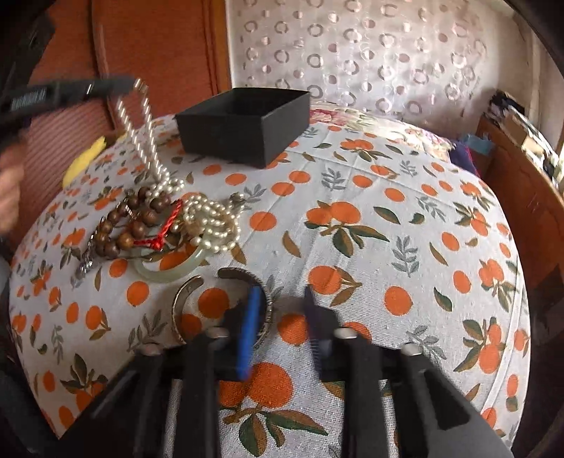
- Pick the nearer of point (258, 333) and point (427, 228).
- Point (258, 333) is nearer the lens.
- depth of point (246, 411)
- About 3.2 in.
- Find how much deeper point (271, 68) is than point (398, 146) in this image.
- 57.2 in farther.
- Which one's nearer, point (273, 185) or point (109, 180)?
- I'd say point (273, 185).
